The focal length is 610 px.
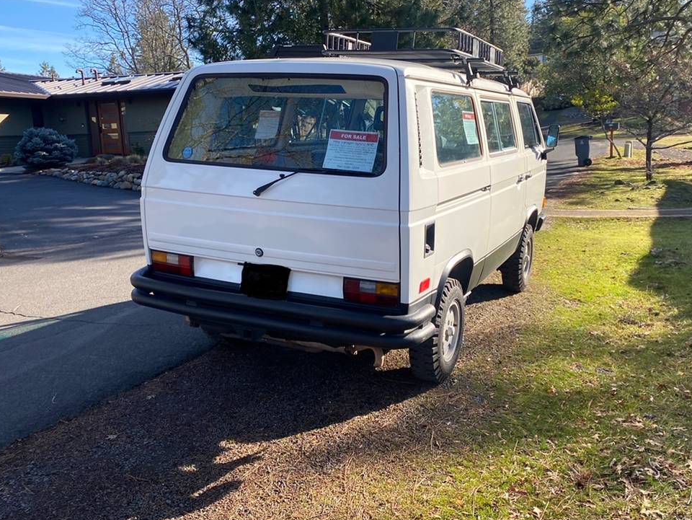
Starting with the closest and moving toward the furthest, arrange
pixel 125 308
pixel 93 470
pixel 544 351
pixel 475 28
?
pixel 93 470
pixel 544 351
pixel 125 308
pixel 475 28

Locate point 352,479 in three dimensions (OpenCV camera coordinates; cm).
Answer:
(4, 123, 342)

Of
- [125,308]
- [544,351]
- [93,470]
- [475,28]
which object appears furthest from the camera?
[475,28]

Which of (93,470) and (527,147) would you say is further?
(527,147)

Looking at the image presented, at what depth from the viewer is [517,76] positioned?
22.1 feet

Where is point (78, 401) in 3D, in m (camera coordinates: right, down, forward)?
(-1.92, 1.01, 4.45)

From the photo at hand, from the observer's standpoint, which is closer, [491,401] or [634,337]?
[491,401]

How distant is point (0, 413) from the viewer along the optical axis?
4282 mm

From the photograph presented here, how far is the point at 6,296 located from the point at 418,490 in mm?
5806

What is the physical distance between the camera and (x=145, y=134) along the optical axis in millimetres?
24075

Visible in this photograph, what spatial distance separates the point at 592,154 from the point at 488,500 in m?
23.9

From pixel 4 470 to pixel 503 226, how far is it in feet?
14.1

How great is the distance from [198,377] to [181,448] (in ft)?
3.35

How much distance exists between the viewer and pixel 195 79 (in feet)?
14.3

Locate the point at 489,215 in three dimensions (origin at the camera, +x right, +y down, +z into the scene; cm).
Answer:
(122, -38, 511)

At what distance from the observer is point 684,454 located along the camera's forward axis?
3.51 metres

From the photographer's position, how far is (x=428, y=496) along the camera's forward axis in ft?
10.6

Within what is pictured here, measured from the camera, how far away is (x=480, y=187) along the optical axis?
4793 mm

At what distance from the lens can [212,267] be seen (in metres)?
4.16

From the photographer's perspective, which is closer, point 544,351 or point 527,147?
point 544,351

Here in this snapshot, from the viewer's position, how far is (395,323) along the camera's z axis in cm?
359

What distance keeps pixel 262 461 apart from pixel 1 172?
20829 mm

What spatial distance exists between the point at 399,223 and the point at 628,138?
27845 mm
